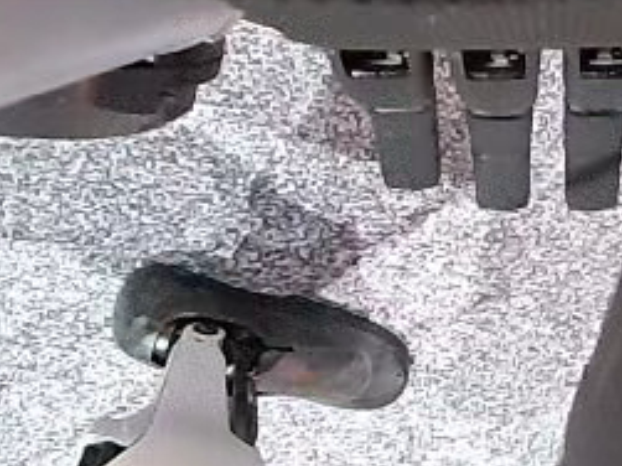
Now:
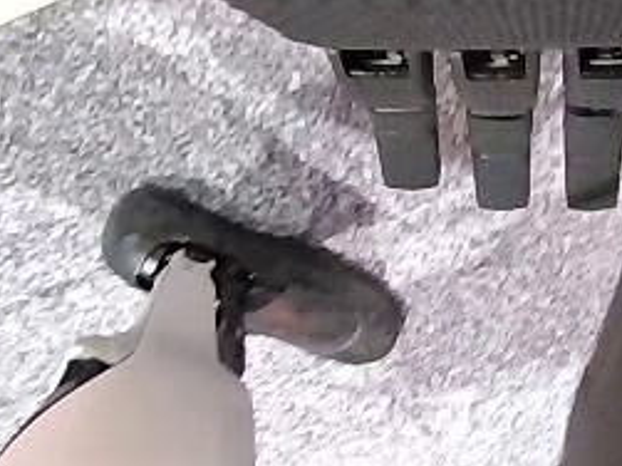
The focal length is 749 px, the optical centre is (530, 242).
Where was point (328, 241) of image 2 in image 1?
[330, 296]
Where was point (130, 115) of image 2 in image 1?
[125, 199]
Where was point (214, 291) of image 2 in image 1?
[224, 361]
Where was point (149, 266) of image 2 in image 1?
[162, 343]
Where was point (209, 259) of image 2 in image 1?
[218, 329]
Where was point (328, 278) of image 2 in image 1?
[334, 331]
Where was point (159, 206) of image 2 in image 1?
[164, 284]
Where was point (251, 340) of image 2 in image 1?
[266, 400]
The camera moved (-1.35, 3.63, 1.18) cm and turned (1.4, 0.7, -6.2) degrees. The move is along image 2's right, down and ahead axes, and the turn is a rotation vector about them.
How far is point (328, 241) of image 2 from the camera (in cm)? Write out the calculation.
In image 1: (330, 296)
Lens distortion: small
Corrected for the turn = (330, 296) rotated by (-1.4, -0.7, 6.2) degrees = (314, 292)
Shift in y = 292 - 241 = 51 px
Pixels from centre = 292 - 242 = 50 px
Depth = (focal length · move down - pixels from centre · move ahead) / shift = (749 · 3.63 - 50 · 1.18) / 51 = (2718.87 - 59) / 51 = 2659.87 / 51 = 52.2 cm
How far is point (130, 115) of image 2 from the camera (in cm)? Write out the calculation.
In image 1: (125, 199)
Lens distortion: small
Corrected for the turn = (125, 199) rotated by (-1.4, -0.7, 6.2) degrees = (120, 173)
Shift in y = 173 - 115 = 58 px
Pixels from centre = 173 - 242 = -69 px
Depth = (focal length · move down - pixels from centre · move ahead) / shift = (749 · 3.63 - (-69) · 1.18) / 58 = (2718.87 - (-81.42)) / 58 = 2800.29 / 58 = 48.3 cm
